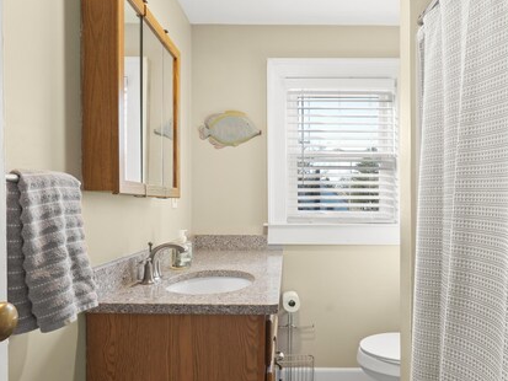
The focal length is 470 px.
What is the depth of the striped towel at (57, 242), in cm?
92.6
